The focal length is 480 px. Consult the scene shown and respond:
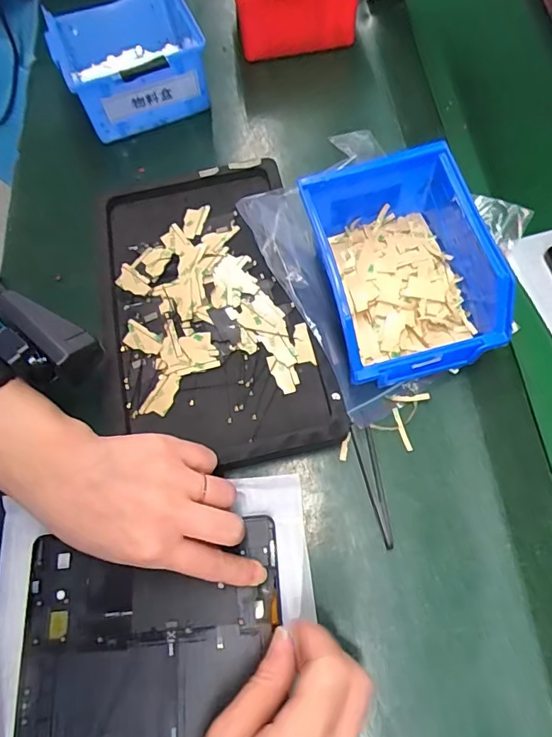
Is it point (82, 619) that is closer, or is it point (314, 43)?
point (82, 619)

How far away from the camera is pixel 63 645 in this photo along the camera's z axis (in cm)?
29.4

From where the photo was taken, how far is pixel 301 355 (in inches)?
13.71

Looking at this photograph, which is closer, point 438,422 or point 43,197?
point 438,422

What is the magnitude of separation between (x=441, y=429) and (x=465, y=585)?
9.7 cm

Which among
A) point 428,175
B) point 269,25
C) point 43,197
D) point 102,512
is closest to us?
point 102,512

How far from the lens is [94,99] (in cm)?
43.5

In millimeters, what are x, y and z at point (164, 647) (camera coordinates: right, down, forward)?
(-67, 166, 289)

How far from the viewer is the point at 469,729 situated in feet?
0.879

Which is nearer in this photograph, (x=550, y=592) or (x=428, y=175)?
(x=550, y=592)

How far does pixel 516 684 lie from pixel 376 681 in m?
0.078

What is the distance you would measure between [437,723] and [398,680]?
0.028 m

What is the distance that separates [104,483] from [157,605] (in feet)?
0.312

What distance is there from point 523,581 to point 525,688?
0.182 feet

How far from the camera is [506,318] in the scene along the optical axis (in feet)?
1.008

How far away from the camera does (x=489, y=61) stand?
59.9 centimetres

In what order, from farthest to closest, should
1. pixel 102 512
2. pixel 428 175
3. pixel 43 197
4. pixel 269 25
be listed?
1. pixel 43 197
2. pixel 269 25
3. pixel 428 175
4. pixel 102 512

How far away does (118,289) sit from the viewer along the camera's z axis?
38.7 cm

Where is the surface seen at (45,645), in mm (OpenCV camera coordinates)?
(-140, 168, 294)

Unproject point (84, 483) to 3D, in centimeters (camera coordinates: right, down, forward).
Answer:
(-10.2, 6.2, 25.9)

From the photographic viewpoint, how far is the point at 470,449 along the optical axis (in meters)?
0.324

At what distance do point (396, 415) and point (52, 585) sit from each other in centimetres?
24.9

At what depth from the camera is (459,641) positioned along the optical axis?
28.4 centimetres
